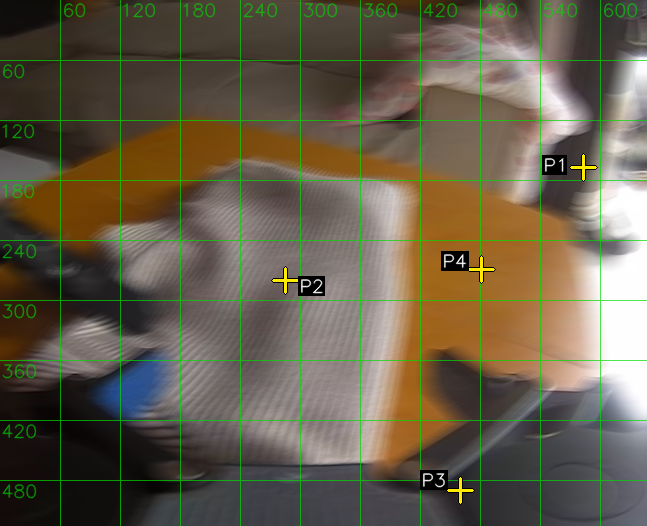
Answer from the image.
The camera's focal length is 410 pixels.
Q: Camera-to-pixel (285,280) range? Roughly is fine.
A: Depth: 26 cm.
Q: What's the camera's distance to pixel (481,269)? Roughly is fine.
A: Looks like 35 cm.
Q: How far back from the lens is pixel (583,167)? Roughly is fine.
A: I'd estimate 121 cm.
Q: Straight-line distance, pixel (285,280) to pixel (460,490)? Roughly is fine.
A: 22 cm
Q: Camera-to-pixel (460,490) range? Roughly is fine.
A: It's roughly 5 cm from the lens.
